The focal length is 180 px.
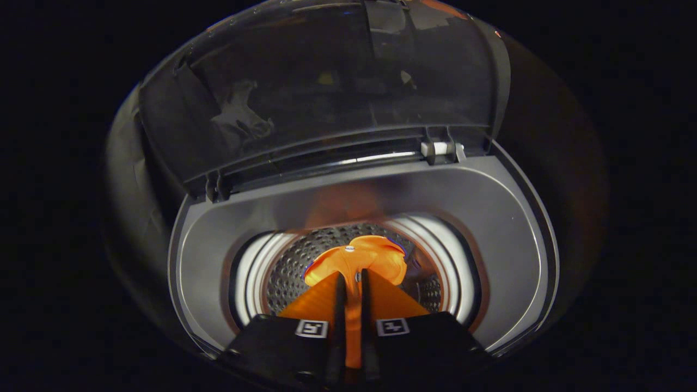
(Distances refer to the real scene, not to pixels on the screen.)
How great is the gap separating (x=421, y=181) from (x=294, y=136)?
4.37 inches

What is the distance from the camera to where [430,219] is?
185 mm

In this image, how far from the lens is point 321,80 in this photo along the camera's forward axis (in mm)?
96

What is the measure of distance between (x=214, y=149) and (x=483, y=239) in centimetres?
27.0

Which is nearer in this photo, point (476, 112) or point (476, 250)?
point (476, 112)

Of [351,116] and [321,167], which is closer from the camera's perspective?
[351,116]

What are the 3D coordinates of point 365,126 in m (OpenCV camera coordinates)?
(0.010, -0.069, 0.128)

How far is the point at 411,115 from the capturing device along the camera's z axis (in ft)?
0.395

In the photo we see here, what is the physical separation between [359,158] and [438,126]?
7.6cm

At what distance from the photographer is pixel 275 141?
0.433 feet

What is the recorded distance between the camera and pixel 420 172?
13.0cm

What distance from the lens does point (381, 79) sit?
9.7 centimetres

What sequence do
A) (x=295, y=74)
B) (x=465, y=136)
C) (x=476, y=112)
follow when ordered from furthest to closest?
1. (x=465, y=136)
2. (x=476, y=112)
3. (x=295, y=74)

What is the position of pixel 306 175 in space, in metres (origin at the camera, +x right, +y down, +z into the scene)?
(-0.039, -0.027, 0.146)

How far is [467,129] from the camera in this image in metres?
0.126

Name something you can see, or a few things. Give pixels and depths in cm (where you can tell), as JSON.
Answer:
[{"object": "orange garment", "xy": [356, 261]}, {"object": "top-loading washing machine", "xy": [479, 218], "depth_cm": 13.5}, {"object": "white inner collar", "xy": [251, 277]}, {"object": "grey top deck", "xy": [490, 245], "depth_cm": 12.0}]

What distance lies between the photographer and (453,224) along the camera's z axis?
0.167m

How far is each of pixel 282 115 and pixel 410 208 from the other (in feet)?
0.477
